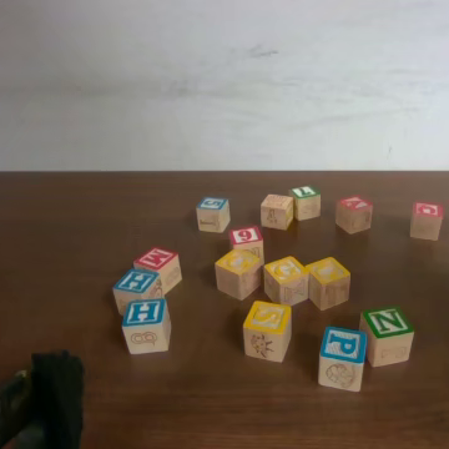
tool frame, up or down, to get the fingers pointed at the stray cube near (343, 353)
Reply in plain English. It's down in the gripper's frame.
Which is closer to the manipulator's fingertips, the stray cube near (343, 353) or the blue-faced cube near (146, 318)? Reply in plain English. The closer one is the stray cube.
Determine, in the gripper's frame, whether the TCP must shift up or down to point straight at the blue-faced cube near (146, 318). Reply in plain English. Move down.
